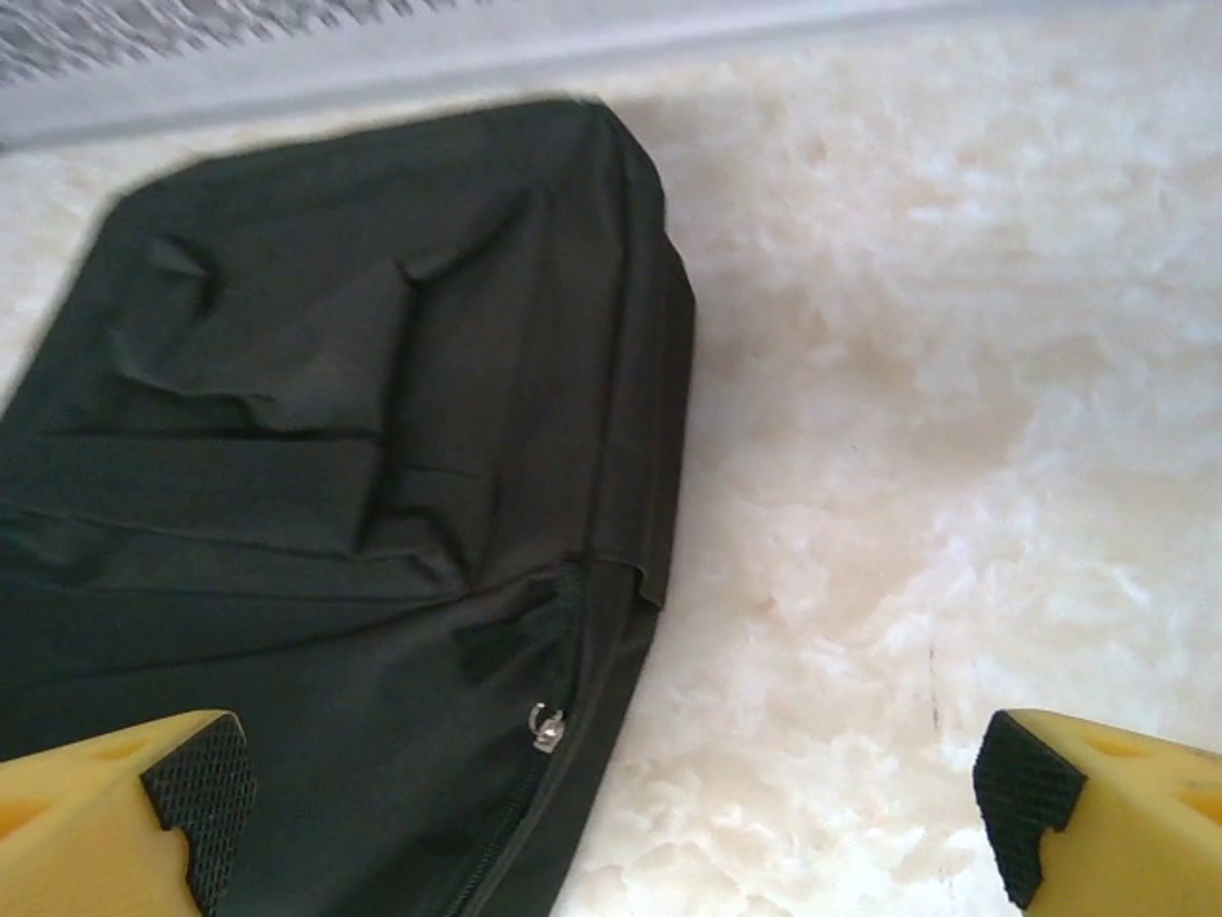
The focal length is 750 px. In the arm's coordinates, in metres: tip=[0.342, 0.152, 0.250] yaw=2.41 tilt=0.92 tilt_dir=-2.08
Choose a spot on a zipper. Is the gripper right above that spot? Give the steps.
Zipper: at (545, 721)
Going straight down, the gripper lands at: (779, 793)
Error right in the image ~ -0.065 m
Error up in the image ~ 0.021 m
Image right, in the arm's axes = (cos(yaw), sin(yaw)) = (cos(2.41), sin(2.41)) = (-0.744, 0.668)
Image up, in the arm's axes = (-sin(yaw), cos(yaw)) = (-0.668, -0.744)
Move = error right * image right + error up * image up = -0.065 * (-0.744, 0.668) + 0.021 * (-0.668, -0.744) = (0.034, -0.059) m
New position = tip + move = (0.342, 0.152) + (0.034, -0.059) = (0.376, 0.093) m
Length of the move = sqrt(0.034**2 + (-0.059)**2) = 0.068 m
Lined up (within 0.02 m)? 0.068 >= 0.02, so no
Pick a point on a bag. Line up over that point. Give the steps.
Bag: at (340, 428)
Going straight down, the gripper lands at: (779, 793)
Error right in the image ~ -0.145 m
Error up in the image ~ 0.130 m
Image right, in the arm's axes = (cos(yaw), sin(yaw)) = (cos(2.41), sin(2.41)) = (-0.744, 0.668)
Image up, in the arm's axes = (-sin(yaw), cos(yaw)) = (-0.668, -0.744)
Move = error right * image right + error up * image up = -0.145 * (-0.744, 0.668) + 0.130 * (-0.668, -0.744) = (0.021, -0.194) m
New position = tip + move = (0.342, 0.152) + (0.021, -0.194) = (0.363, -0.042) m
Length of the move = sqrt(0.021**2 + (-0.194)**2) = 0.195 m
Lined up before the move (within 0.02 m)? 0.195 >= 0.02, so no
